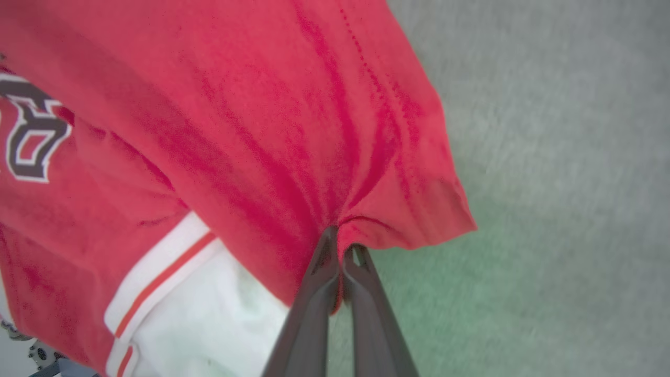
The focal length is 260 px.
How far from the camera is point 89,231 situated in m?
0.118

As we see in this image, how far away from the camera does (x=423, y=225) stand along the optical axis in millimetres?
105

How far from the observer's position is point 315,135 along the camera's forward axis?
10.2cm

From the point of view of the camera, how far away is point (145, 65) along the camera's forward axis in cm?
10.0

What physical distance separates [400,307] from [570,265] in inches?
2.88

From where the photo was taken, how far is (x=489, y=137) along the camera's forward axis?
0.338ft

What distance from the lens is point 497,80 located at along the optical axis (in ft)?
0.331

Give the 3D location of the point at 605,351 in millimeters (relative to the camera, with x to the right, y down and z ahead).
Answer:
(123, 74, 109)

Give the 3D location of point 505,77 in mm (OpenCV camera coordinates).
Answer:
(68, -43, 100)

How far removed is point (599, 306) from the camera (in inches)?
4.18

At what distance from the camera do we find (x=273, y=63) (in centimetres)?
9.8

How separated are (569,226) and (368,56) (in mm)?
106

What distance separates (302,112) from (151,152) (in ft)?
0.202

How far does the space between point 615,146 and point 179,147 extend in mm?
173

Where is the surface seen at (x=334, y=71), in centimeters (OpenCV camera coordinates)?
(0.0, -4.3, 9.7)

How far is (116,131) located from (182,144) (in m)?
0.027

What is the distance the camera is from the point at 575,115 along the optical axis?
9.9cm

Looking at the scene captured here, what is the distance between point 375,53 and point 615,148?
10.3 centimetres
